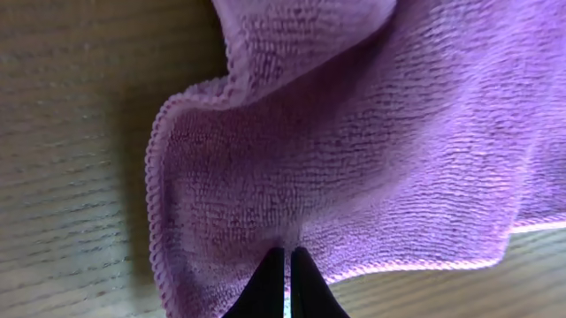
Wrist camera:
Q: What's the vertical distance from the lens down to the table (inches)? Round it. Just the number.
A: 4
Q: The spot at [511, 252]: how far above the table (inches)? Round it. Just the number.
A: 0
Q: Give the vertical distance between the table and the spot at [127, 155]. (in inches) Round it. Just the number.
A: 0
